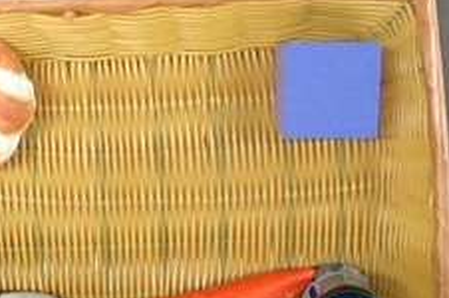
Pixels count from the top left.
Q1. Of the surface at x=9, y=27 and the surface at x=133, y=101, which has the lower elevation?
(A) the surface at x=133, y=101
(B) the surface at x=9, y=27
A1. (A) the surface at x=133, y=101

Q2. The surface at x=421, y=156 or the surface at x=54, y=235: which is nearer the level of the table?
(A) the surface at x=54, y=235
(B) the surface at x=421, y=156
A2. (A) the surface at x=54, y=235

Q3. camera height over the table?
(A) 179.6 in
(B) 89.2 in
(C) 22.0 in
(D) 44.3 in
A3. (C) 22.0 in

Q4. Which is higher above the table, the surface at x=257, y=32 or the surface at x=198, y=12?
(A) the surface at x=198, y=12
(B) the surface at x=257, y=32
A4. (A) the surface at x=198, y=12

